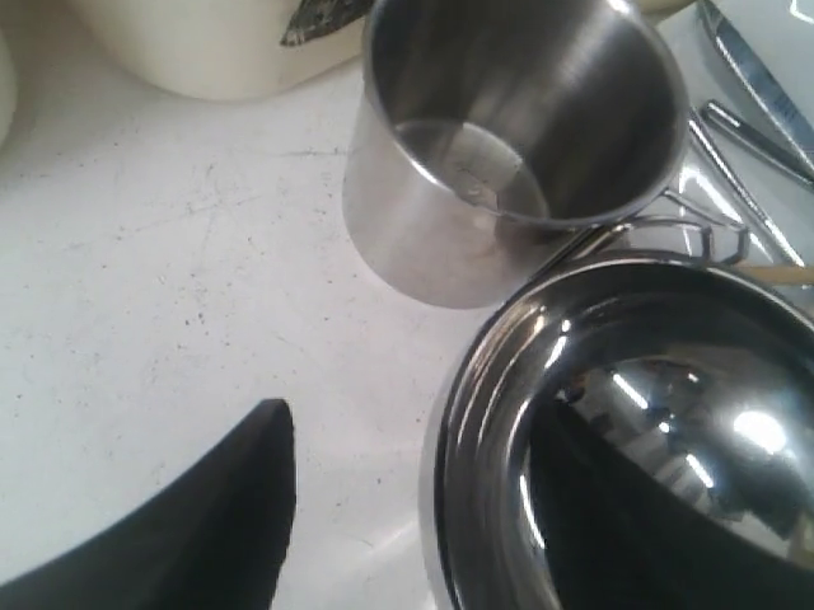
how much to move the arm left or right and up or down so it lines up with the slimmer steel handle located at (752,132)

13.5 cm to the right and 3.7 cm up

how much to move the arm left or right and up or down so it lines up with the cream plastic tub located at (205,51)

6.0 cm to the left and 6.9 cm up

how much to move the arm left or right and up or down so it lines up with the flat steel knife located at (762,78)

14.3 cm to the right and 5.7 cm up

How far should you strafe to line up with the polished round steel bowl located at (712,381)?

7.6 cm to the right

Along the tool's pointing axis, how far past the tip is the slimmer steel handle located at (752,132)?

~15.4 cm

Along the gripper's pointing direction, how far is the fingertip plane from the flat steel knife located at (762,78)?

~16.8 cm

